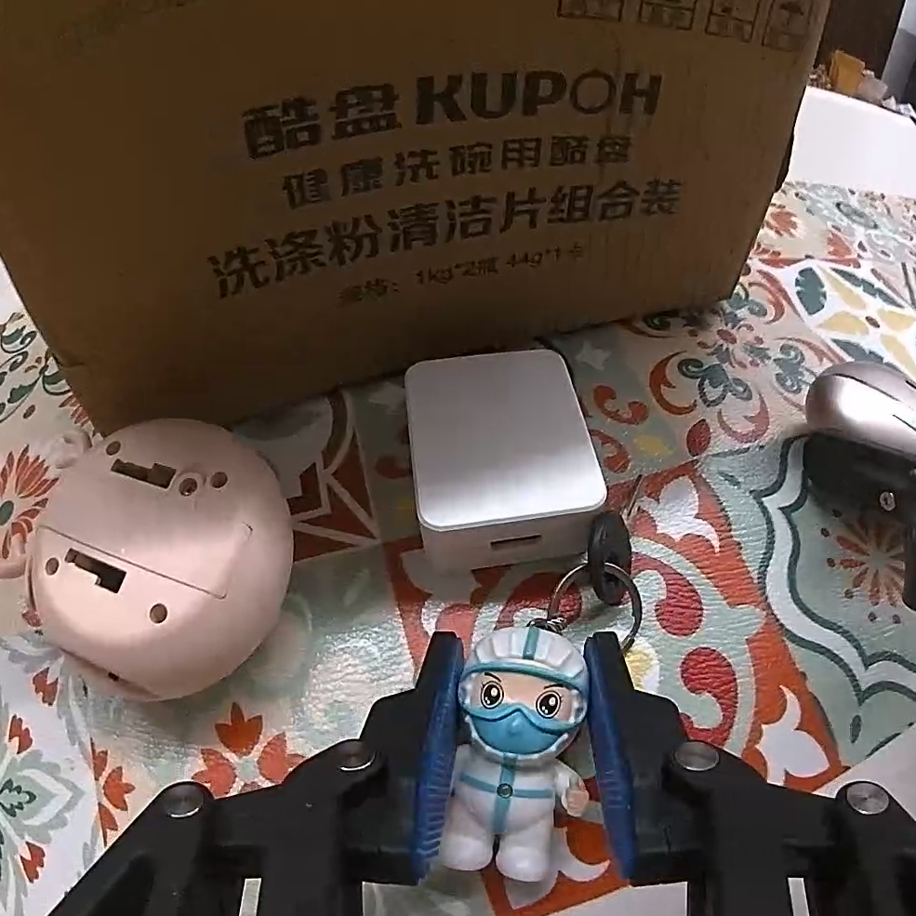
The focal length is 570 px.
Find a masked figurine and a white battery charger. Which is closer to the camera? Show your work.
Masked figurine: pixel (521, 689), depth: about 10.0 cm
White battery charger: pixel (511, 484), depth: about 12.9 cm
Depths: 10.0 < 12.9
Answer: masked figurine
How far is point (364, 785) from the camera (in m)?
0.07
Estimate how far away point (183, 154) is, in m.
0.09
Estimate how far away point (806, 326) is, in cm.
20.7
